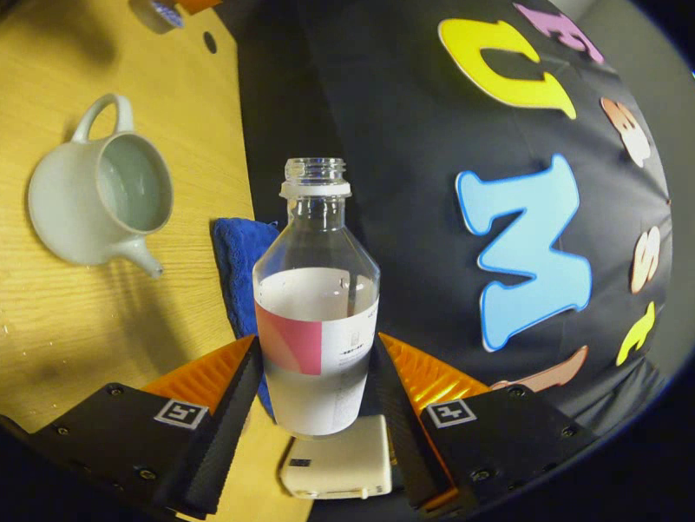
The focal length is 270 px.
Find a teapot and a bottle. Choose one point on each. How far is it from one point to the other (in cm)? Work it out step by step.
Teapot: pixel (98, 202), depth ≈ 9.0 cm
Bottle: pixel (317, 309), depth ≈ 9.8 cm
Offset across the image ≈ 10.4 cm
Depth offset = 9.8 − 9.0 = 0.8 cm
Total distance = √(offset across the image² + depth offset²) = √(10.4² + 0.8²) = 10.4 cm
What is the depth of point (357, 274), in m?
0.105
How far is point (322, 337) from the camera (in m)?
0.099
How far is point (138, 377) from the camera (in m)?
0.151
